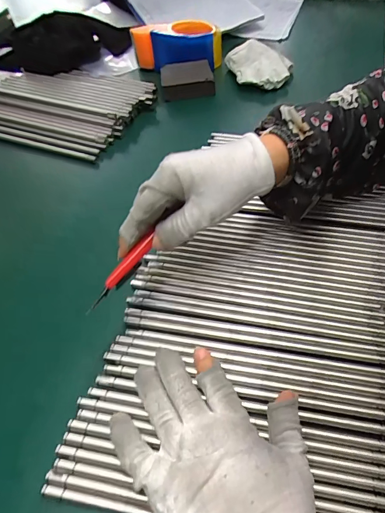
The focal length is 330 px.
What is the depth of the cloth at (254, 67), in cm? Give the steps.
Endpoints: (230, 51), (284, 83)
True span ≈ 10.6 cm
Apparent span = √((284 − 230)² + (83 − 51)²) = 63 px
Distance = focal length × true span ÷ apparent span = 330 × 10.6 ÷ 63 = 55.5 cm
